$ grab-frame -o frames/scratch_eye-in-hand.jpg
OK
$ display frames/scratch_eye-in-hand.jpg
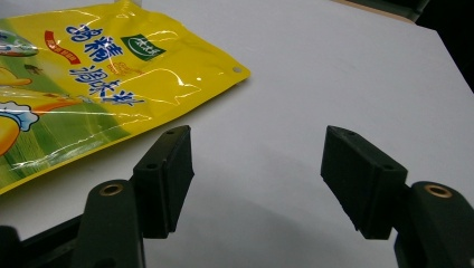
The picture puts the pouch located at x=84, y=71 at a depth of 6.1 inches.
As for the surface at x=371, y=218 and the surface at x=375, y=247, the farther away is the surface at x=375, y=247.
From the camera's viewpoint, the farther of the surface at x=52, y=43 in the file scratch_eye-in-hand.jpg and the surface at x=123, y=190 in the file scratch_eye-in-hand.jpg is the surface at x=52, y=43 in the file scratch_eye-in-hand.jpg.
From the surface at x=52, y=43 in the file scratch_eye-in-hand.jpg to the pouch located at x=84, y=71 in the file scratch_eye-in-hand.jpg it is 1.5 inches.
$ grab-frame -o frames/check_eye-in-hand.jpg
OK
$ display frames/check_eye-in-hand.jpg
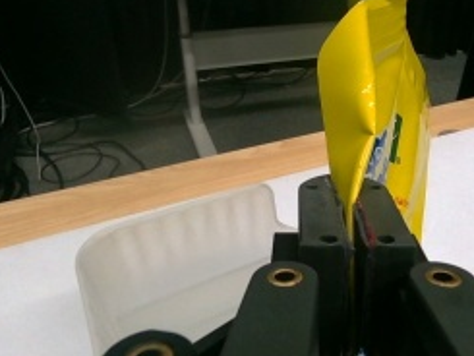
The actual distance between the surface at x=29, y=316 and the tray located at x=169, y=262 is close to 4.7 inches.
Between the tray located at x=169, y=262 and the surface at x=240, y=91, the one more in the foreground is the tray located at x=169, y=262.
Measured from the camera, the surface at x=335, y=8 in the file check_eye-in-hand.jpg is 65.1 inches away.
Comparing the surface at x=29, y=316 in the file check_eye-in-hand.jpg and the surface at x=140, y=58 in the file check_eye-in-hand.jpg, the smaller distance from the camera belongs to the surface at x=29, y=316 in the file check_eye-in-hand.jpg.
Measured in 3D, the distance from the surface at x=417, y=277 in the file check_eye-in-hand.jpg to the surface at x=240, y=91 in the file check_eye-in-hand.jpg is 74.5 inches.
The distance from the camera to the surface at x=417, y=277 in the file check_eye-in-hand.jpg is 2.7 inches.
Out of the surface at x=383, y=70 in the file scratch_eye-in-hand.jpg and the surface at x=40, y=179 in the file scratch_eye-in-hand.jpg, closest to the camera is the surface at x=40, y=179 in the file scratch_eye-in-hand.jpg.
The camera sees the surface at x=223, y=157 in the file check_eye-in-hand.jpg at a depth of 19.4 inches.
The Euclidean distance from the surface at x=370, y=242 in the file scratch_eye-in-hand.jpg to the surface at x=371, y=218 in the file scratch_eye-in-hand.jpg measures 2.4 inches.
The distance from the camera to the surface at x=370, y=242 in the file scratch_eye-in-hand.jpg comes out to 4.6 inches.
